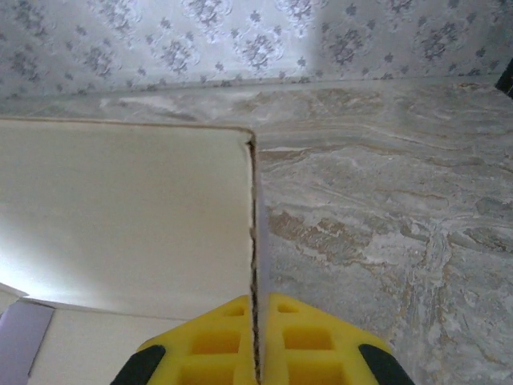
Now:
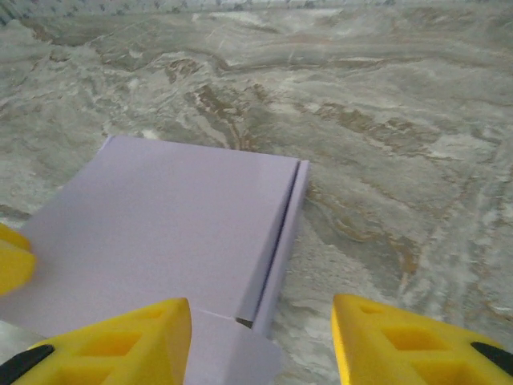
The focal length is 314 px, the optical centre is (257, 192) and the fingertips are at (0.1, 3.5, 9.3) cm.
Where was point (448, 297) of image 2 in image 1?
out of view
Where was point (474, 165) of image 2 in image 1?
[409, 270]
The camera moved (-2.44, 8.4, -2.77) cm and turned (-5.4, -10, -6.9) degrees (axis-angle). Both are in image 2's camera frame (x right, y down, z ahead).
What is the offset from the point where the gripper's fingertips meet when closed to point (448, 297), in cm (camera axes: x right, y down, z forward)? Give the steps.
Same point in image 1: out of view, so can't triangulate
Depth by eye ≈ 22.3 cm
Right of the camera = (x − centre x) × depth / focal length = (448 − 257) × 22.3 / 314 = 13.6 cm
Down from the camera = (y − centre y) × depth / focal length = (297 − 192) × 22.3 / 314 = 7.5 cm
From the fingertips = (right, down, depth) − fingertips = (13.6, 7.5, 22.3) − (0.1, 3.5, 9.3) = (13.5, 4.0, 13.0) cm
Between the fingers? no
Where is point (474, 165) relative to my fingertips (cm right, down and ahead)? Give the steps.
Same point in image 1: (409, 270)
Lens distortion: small
With the camera's turn undone = (409, 270) rotated by (5.4, 10, 6.9) degrees = (469, 268)
Parallax in y = 268 − 165 = 103 px
Pixels from centre = 268 − 192 = 76 px
Depth = (focal length × move down − pixels from centre × move ahead) / parallax = (314 × 8.4 − 76 × (-2.77)) / 103 = (2637.6 − (-210.52)) / 103 = 2848.12 / 103 = 27.7 cm
Right of the camera ≈ 19.3 cm
Down from the camera ≈ -2.4 cm
From the fingertips = (right, down, depth) − fingertips = (19.3, -2.4, 27.7) − (0.1, 3.5, 9.3) = (19.2, -5.9, 18.4) cm
Between the fingers? no
